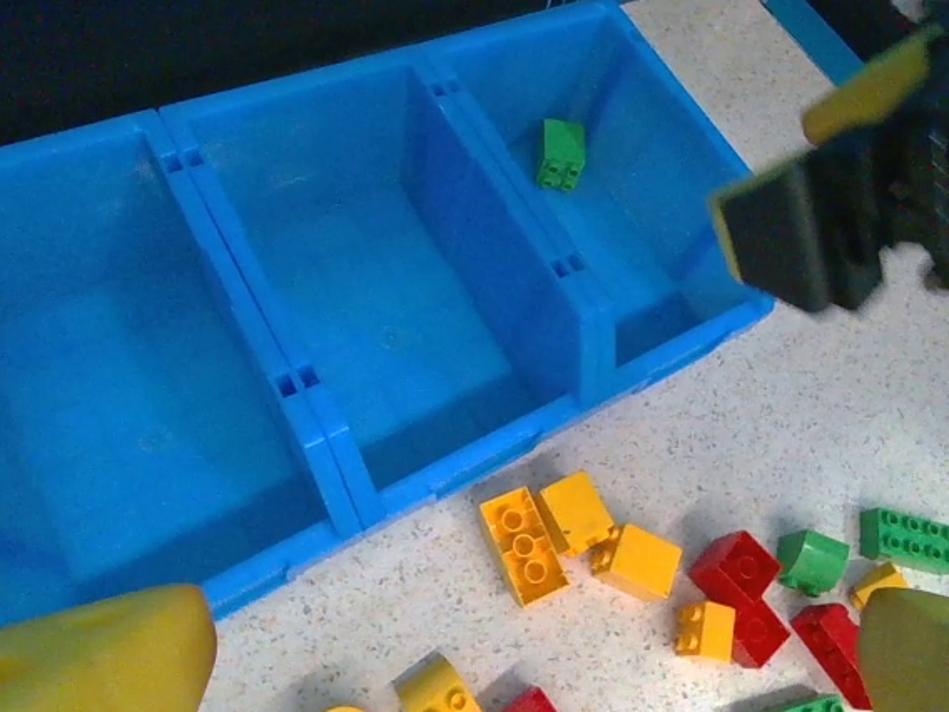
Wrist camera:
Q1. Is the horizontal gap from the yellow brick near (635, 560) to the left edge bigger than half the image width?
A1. yes

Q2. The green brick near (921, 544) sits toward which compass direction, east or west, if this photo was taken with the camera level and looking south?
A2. west

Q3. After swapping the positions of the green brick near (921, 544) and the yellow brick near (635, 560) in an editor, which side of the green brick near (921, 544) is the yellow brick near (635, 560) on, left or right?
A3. right

